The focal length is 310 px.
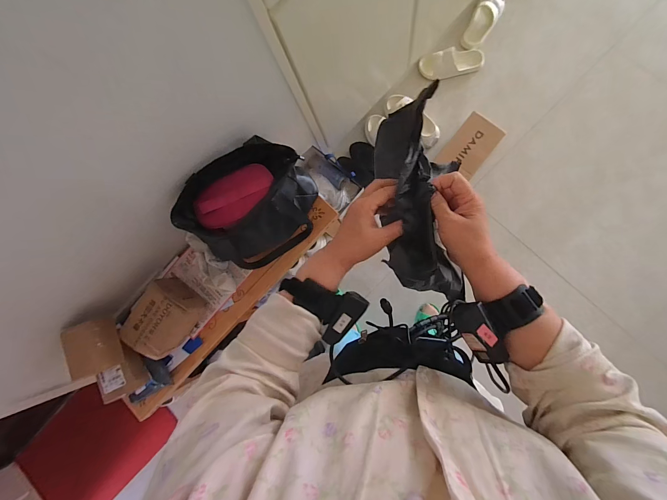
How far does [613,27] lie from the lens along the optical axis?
1.27 metres

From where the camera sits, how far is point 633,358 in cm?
115.5

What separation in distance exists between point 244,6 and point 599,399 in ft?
2.37

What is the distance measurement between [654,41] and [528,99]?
502 millimetres

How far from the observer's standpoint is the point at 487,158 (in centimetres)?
123.0

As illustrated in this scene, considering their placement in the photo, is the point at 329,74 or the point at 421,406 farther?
the point at 329,74

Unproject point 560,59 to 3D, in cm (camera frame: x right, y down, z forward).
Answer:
(92.7, -77.7, 127.3)

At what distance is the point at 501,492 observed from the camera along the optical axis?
22.3cm

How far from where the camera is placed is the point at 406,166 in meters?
0.38

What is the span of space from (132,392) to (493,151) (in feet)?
4.86

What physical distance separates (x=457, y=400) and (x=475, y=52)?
1.40 m

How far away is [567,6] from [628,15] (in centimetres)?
22.4

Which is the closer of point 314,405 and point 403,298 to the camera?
point 314,405

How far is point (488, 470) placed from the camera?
241mm

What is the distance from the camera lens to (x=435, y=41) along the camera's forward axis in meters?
1.24

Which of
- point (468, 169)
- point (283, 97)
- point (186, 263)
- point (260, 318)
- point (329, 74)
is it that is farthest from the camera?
point (468, 169)

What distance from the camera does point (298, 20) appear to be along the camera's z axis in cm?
91.7

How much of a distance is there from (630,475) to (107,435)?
2020 millimetres

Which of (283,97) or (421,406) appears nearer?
(421,406)

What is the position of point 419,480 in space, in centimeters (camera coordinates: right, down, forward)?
(6.3, 16.8, 22.7)

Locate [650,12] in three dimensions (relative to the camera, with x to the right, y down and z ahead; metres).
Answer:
(1.227, -0.917, 1.205)

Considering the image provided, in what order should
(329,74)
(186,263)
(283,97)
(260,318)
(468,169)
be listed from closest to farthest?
1. (260,318)
2. (283,97)
3. (186,263)
4. (329,74)
5. (468,169)

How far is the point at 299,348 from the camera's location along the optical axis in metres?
0.37
